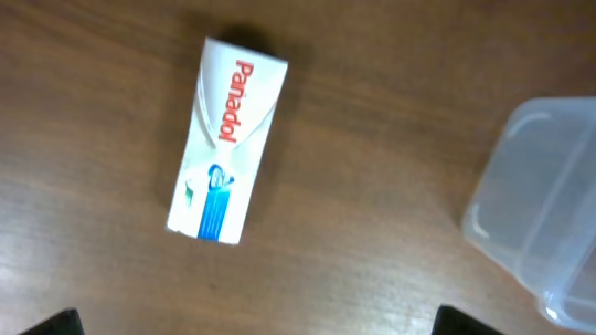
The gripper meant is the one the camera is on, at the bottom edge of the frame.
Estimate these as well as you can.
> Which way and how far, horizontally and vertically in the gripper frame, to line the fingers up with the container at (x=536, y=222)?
158 millimeters right / 29 millimeters down
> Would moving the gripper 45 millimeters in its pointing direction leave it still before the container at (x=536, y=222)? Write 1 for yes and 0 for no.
1
